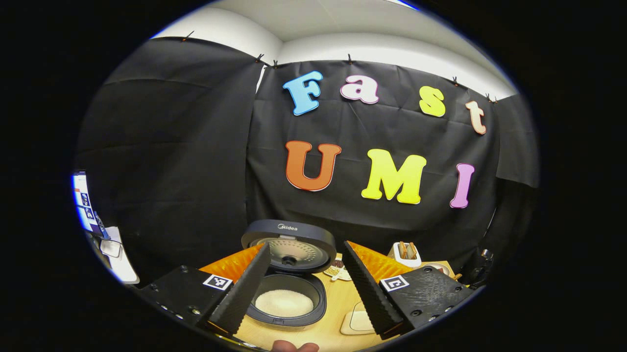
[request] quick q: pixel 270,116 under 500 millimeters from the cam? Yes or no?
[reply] No
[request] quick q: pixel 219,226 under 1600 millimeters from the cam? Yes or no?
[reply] Yes
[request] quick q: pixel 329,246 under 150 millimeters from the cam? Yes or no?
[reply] No
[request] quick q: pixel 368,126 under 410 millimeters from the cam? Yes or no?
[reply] No
